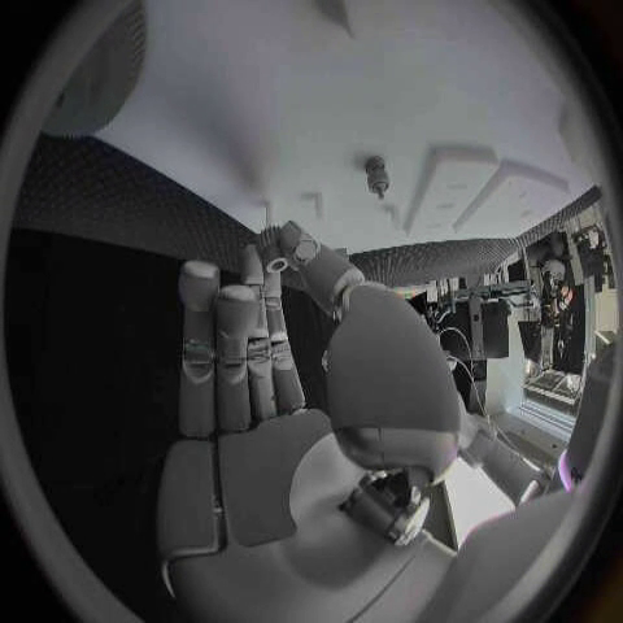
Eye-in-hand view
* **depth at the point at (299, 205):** 14 cm
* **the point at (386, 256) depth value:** 28 cm
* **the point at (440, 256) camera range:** 28 cm
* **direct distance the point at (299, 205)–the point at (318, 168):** 4 cm
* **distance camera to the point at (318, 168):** 10 cm
